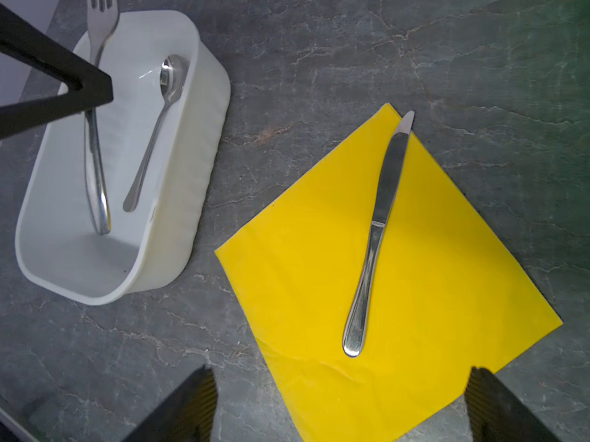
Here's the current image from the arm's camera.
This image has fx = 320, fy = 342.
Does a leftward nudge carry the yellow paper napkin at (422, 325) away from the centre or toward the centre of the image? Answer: toward the centre
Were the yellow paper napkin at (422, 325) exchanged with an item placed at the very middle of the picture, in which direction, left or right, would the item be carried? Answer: right
